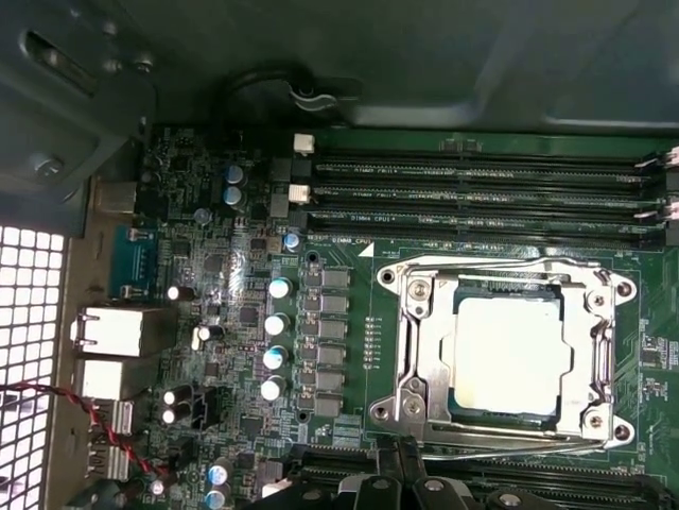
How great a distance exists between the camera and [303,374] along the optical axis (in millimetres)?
175

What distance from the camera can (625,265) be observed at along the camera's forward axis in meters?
0.168

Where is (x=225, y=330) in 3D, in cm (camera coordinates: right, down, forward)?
(-4.9, 3.1, 18.0)

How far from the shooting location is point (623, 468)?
0.162 m

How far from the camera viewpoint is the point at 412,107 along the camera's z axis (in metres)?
0.168

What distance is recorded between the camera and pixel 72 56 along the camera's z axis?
11.2 centimetres

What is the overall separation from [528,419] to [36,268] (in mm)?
185

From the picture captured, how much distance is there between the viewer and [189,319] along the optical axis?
182mm

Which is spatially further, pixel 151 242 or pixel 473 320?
pixel 151 242

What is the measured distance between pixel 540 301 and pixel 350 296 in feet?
0.244

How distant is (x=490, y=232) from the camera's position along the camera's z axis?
17.2 centimetres

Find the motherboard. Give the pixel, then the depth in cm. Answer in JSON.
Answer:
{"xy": [212, 299], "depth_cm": 18.2}

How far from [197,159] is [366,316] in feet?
0.331

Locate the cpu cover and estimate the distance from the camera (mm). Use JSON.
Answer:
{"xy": [424, 329], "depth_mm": 167}

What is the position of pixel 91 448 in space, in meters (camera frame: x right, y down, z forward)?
(-0.098, 0.075, 0.166)

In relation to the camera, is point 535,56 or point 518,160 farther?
point 518,160

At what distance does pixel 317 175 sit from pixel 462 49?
7.4 centimetres

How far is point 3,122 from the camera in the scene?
10.2 centimetres

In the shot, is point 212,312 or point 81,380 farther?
point 212,312
